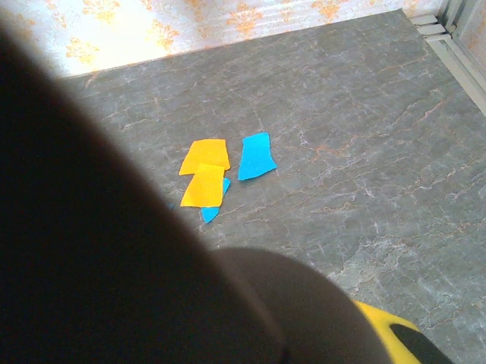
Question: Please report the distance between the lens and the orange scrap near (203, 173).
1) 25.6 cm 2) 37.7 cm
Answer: 2) 37.7 cm

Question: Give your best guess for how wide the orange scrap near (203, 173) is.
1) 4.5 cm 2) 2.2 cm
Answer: 1) 4.5 cm

